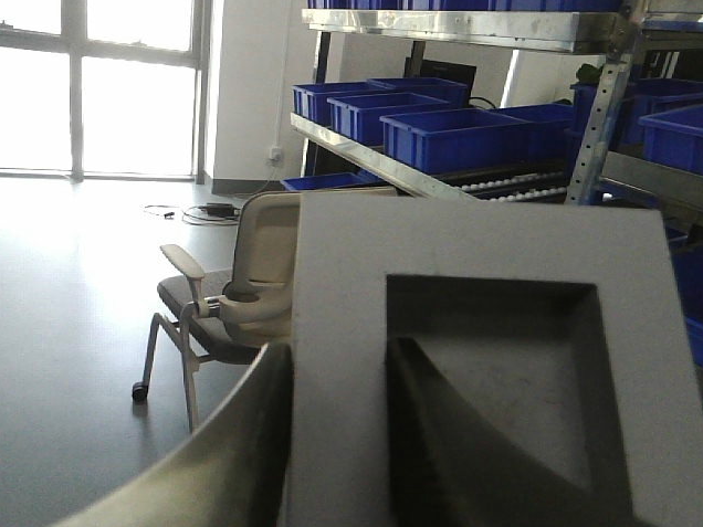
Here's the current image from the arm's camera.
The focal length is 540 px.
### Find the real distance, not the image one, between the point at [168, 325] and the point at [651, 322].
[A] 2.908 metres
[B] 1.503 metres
B

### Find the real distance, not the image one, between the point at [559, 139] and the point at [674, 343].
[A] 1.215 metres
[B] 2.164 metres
B

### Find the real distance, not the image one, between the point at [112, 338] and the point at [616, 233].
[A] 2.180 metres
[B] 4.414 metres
A

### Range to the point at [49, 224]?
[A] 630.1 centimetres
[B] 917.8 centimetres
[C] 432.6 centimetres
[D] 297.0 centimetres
D

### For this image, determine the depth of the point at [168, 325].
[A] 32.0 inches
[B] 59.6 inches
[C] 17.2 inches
B

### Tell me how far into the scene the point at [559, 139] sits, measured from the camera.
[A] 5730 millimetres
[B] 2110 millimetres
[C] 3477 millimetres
B

